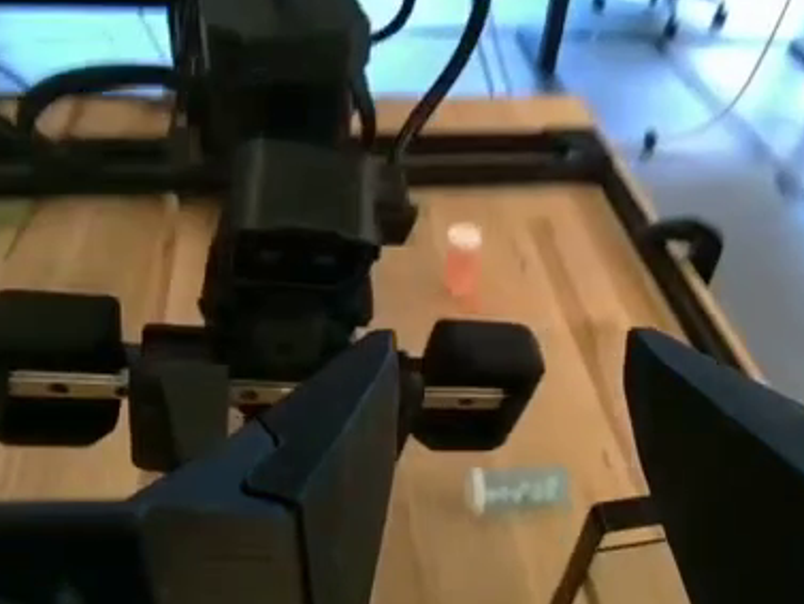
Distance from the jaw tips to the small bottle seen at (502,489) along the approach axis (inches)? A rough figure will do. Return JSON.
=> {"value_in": 10}
